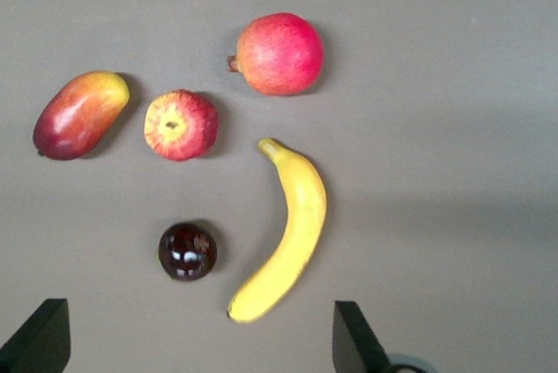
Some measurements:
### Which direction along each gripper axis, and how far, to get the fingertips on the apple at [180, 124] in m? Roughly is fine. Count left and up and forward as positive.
(+0.03, +0.07, +0.25)

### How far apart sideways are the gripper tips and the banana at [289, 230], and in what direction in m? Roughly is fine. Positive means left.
-0.07

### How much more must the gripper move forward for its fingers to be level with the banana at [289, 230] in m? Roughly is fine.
0.26

